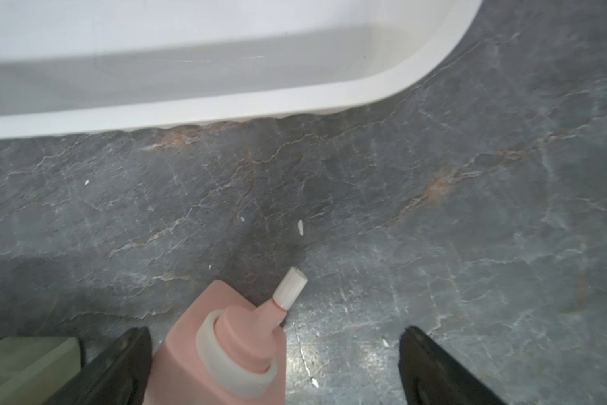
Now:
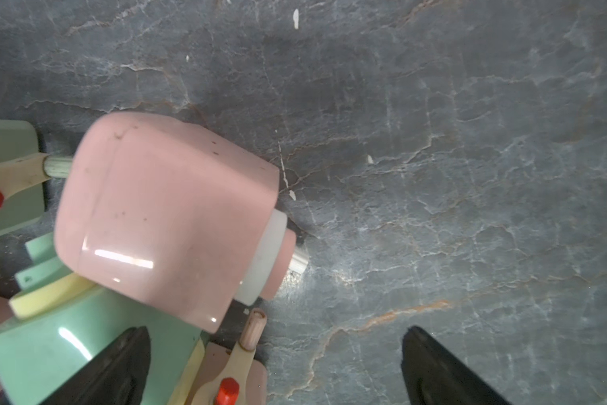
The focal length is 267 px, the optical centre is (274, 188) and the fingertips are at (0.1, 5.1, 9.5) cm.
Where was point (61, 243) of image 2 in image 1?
out of view
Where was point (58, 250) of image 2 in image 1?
out of view
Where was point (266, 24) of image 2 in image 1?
[276, 234]
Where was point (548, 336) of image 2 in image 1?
out of view
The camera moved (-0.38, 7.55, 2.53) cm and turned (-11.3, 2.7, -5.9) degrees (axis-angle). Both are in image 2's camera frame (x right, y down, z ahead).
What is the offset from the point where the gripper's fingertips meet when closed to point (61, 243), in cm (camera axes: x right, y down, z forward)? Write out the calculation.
Same point in image 1: out of view, so can't triangulate
Depth ≈ 8.5 cm
Right of the camera ≈ -6.8 cm
Down from the camera ≈ 1.6 cm
Offset = (right, down, depth) - fingertips = (-6.8, 1.6, 8.5) - (0.1, 5.1, 9.5) = (-6.9, -3.5, -1.0) cm
Would closing now pinch that exact spot? no
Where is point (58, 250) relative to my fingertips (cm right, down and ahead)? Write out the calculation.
Same point in image 1: out of view, so can't triangulate
Depth ≈ 8.6 cm
Right of the camera = (x - centre x) * depth / focal length = (58 - 274) * 8.6 / 267 = -7.0 cm
Down from the camera = (y - centre y) * depth / focal length = (250 - 188) * 8.6 / 267 = 2.0 cm
Offset = (right, down, depth) - fingertips = (-7.0, 2.0, 8.6) - (0.1, 5.1, 9.5) = (-7.1, -3.1, -0.9) cm
Would closing now pinch that exact spot? no
